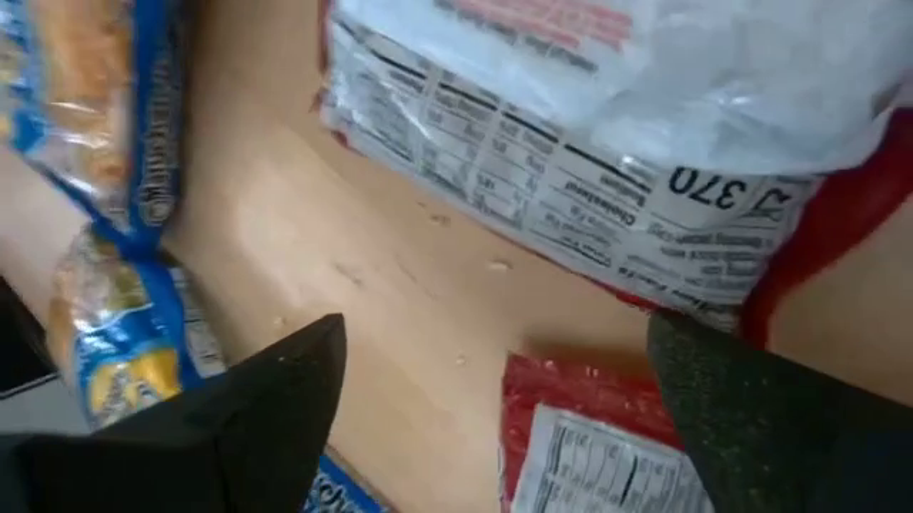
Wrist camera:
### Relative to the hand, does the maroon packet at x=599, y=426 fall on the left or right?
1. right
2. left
1

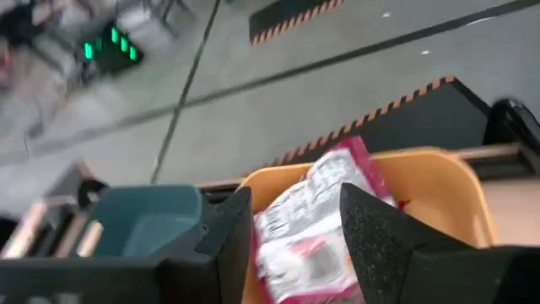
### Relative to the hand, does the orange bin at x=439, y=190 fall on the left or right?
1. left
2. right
2

